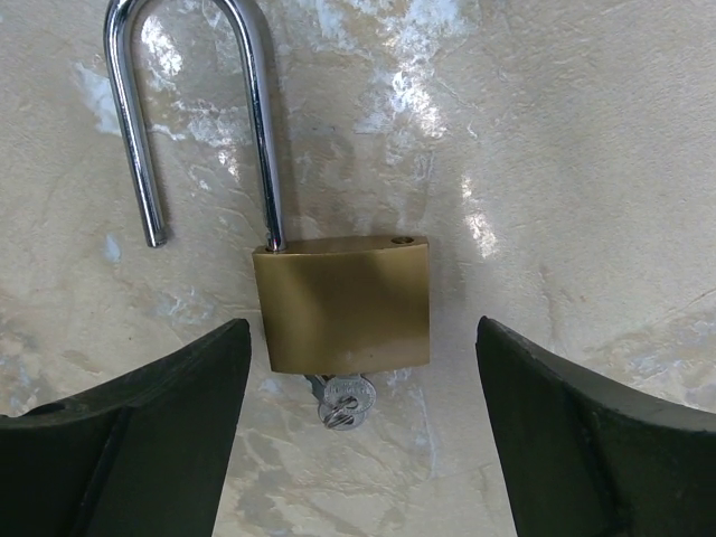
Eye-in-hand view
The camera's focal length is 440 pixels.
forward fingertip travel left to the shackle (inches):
1.9
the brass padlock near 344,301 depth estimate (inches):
5.6
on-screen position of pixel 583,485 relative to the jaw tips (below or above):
below
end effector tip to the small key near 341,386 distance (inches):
1.1
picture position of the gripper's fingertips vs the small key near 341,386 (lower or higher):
higher
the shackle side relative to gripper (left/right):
left
